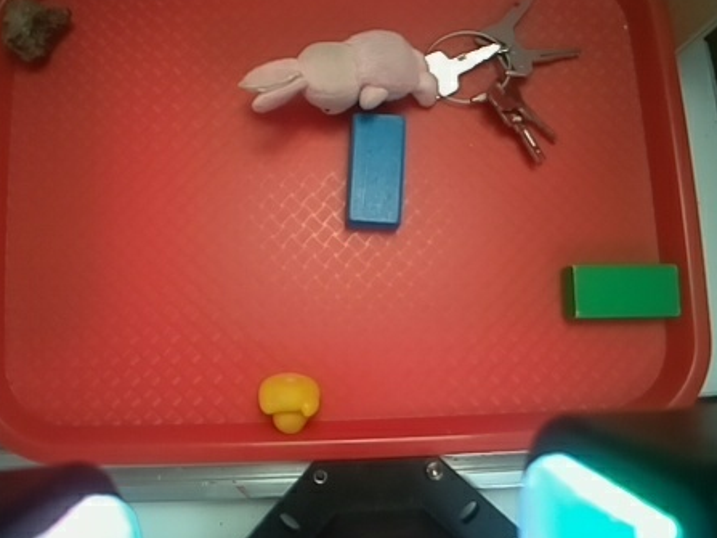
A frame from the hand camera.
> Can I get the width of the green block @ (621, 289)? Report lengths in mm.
31 mm
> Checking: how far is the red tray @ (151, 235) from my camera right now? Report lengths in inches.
11.7 in
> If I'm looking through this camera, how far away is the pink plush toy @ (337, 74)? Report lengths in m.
0.267 m
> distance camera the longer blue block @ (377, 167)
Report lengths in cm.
28.8 cm
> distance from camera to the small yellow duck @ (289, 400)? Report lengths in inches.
10.8 in
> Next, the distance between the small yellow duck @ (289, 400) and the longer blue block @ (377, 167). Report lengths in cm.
13.3 cm
